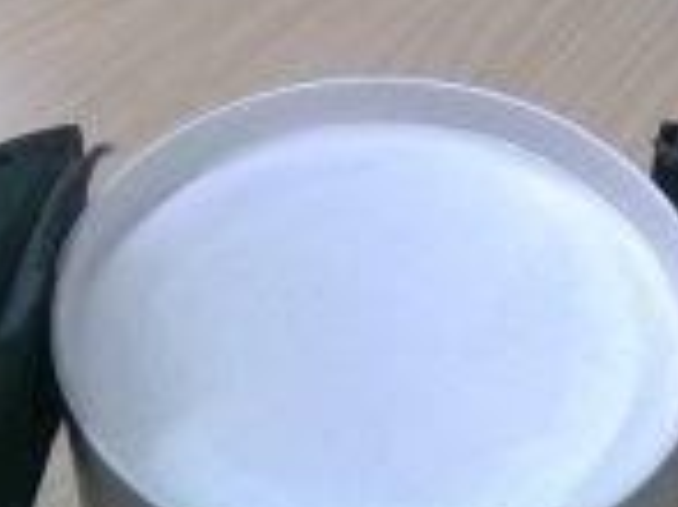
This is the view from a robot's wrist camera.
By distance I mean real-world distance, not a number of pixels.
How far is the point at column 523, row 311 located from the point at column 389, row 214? About 1.5 cm, straight-line.
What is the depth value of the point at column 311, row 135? That's 10.1 cm.
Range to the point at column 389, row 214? I'd say 9.4 cm.
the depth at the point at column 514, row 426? Depth: 8.1 cm.
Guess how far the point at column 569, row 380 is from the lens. Depth: 8.3 cm.
